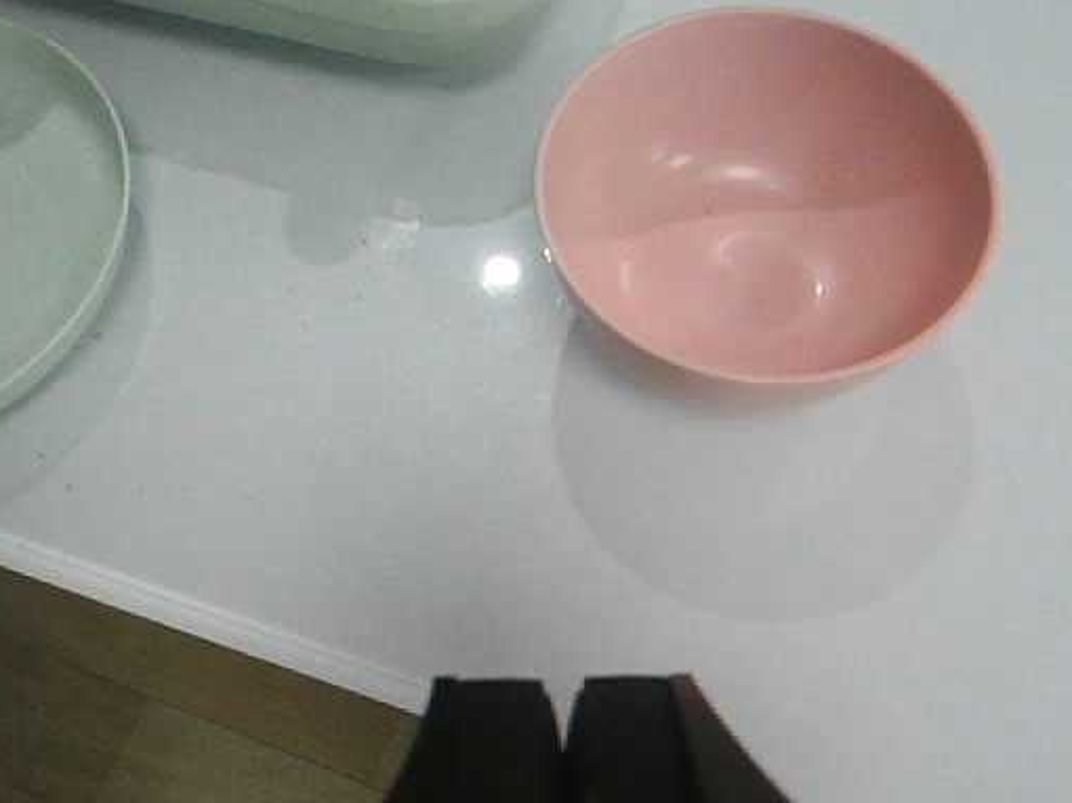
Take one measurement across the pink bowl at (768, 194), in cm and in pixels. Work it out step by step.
Physical size ≈ 13.7 cm
Edges: (537, 195), (993, 195)
Size in pixels = 993 - 537 = 456 px
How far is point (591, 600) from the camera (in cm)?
32.0
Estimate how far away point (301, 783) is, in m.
1.033
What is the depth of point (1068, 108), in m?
0.394
